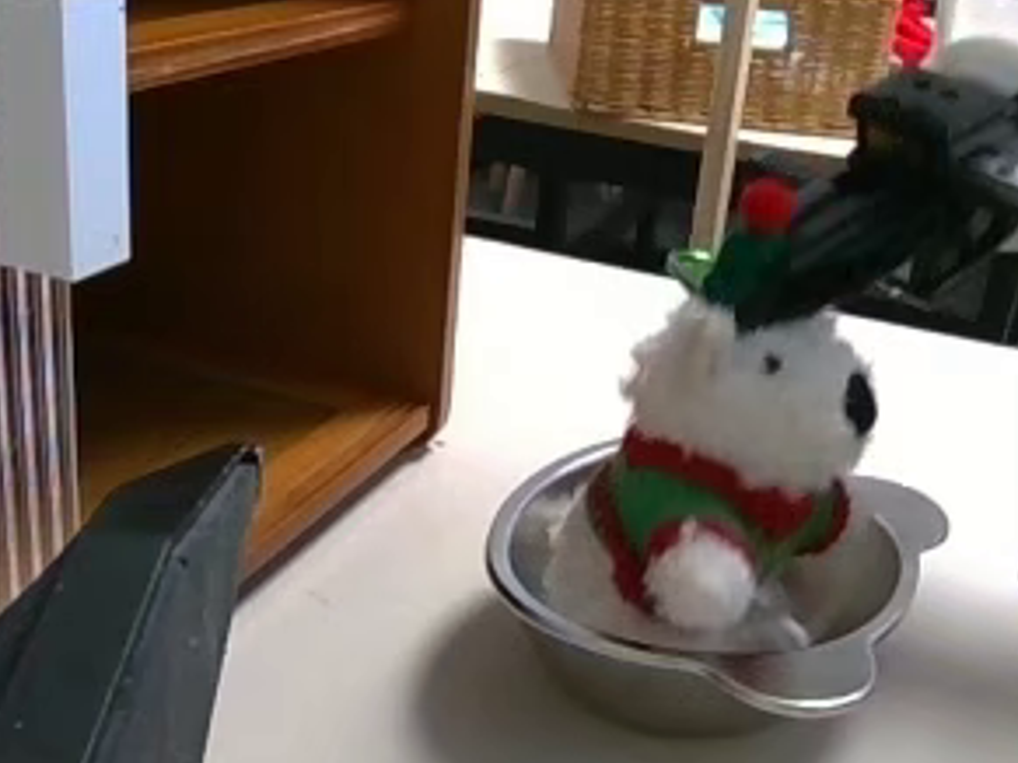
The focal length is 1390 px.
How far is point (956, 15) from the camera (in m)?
0.410
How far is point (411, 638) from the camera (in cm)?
42.3
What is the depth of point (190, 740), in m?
0.090
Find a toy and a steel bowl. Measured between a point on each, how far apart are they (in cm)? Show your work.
Toy: pixel (718, 491), depth ≈ 38.7 cm
Steel bowl: pixel (865, 607), depth ≈ 41.2 cm
Gap in the image plane ≈ 5.9 cm
Depth gap = 41.2 - 38.7 = 2.5 cm
Total distance = √(gap in the image plane² + depth gap²) = √(5.9² + 2.5²) = 6.4 cm
